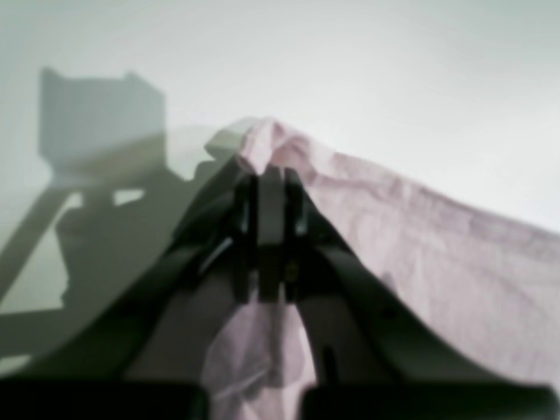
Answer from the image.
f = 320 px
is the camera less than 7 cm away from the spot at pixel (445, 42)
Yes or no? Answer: no
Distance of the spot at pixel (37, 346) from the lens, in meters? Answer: approximately 0.104 m
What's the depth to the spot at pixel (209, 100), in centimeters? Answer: approximately 13.2 cm
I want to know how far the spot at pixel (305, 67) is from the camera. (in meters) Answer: approximately 0.145 m
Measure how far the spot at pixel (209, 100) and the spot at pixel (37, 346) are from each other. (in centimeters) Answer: approximately 11.1 cm
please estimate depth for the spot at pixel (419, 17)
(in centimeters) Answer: approximately 16.5 cm
